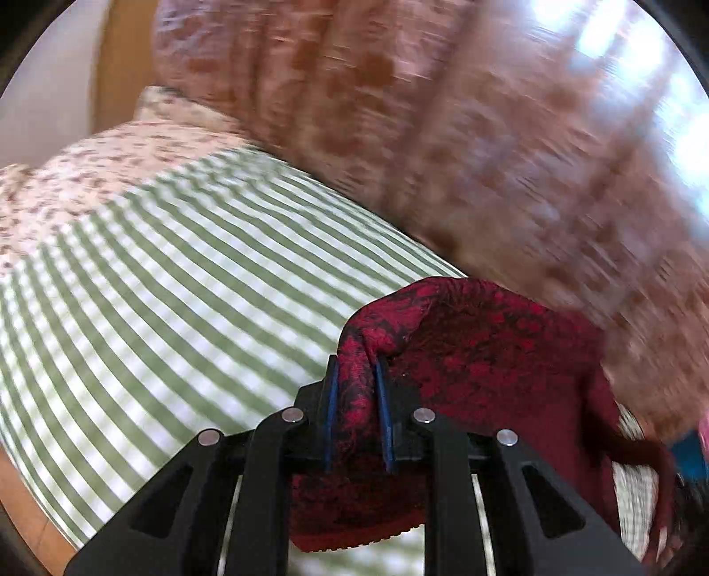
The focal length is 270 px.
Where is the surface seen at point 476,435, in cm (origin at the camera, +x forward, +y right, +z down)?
(6.8, 3.7, 4.1)

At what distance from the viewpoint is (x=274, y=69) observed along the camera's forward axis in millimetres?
303

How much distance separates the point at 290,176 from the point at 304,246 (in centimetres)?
16.3

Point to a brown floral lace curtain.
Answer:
(488, 132)

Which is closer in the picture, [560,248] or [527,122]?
[527,122]

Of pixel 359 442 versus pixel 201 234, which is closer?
pixel 359 442

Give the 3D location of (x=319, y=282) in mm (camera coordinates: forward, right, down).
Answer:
(286, -37, -17)

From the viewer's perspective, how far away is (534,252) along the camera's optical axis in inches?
13.78

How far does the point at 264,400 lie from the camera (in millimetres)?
191

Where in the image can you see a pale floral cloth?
(88, 169)

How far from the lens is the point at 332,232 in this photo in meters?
0.344

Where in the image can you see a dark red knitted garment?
(488, 368)

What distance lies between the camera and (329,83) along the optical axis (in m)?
0.295

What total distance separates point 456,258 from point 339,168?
242 mm

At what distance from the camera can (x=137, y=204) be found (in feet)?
0.808

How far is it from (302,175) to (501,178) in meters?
0.303

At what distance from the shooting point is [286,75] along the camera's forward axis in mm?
305

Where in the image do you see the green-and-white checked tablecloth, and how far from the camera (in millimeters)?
(177,284), 219 millimeters

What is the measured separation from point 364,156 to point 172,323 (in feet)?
1.110

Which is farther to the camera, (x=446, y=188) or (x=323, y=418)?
(x=446, y=188)

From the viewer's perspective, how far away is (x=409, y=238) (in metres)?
0.416
